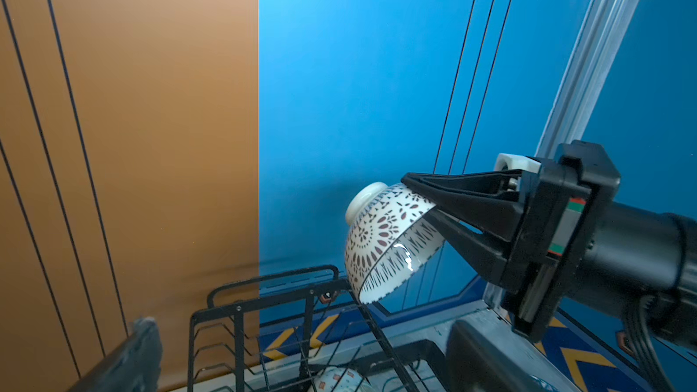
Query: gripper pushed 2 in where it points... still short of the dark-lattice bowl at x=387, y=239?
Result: Yes
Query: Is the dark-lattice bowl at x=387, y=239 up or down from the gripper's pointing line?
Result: Down
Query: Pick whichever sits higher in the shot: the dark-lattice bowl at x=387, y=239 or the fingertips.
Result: The dark-lattice bowl at x=387, y=239
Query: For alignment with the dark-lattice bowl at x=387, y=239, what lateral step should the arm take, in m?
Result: Right 0.057 m
